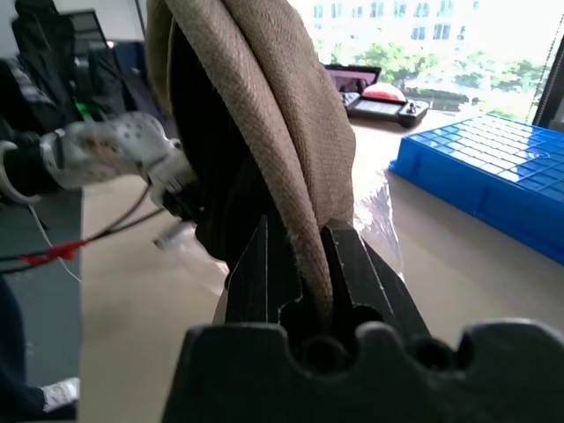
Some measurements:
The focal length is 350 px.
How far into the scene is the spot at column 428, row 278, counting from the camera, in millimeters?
368 millimeters.
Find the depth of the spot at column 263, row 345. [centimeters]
6.1 centimeters.
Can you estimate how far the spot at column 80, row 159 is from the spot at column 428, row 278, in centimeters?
38.6 centimeters.
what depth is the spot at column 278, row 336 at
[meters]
0.063 meters.
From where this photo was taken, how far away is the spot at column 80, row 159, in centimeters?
35.7 centimeters.
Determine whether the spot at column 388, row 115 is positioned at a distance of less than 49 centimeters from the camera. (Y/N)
N.
